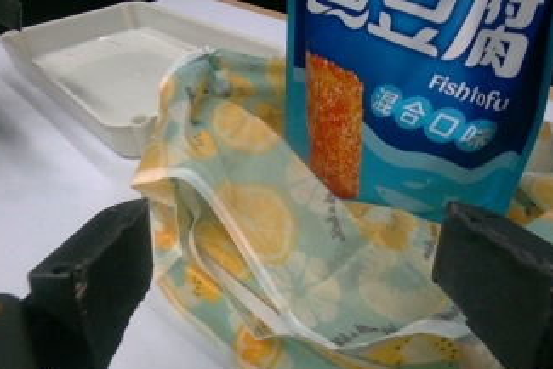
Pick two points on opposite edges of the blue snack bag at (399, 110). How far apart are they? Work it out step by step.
Physical size ≈ 15.0 cm
Edges: (288, 110), (543, 110)
Apparent size = 543 - 288 = 255 px
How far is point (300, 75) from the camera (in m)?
0.241
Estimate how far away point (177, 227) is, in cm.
21.8
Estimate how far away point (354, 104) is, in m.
0.198
